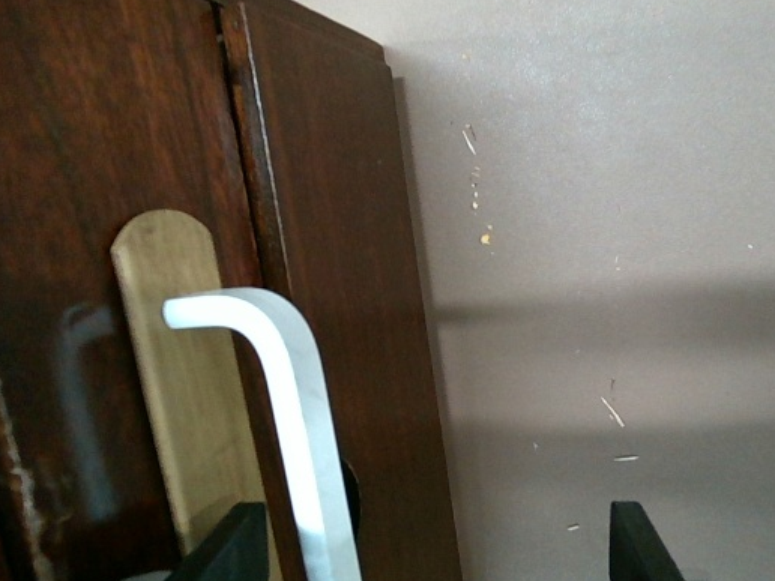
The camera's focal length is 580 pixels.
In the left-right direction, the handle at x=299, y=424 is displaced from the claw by three centimetres to the left.
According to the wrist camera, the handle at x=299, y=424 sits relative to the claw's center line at four centimetres up.
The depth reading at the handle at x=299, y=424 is thirteen centimetres.
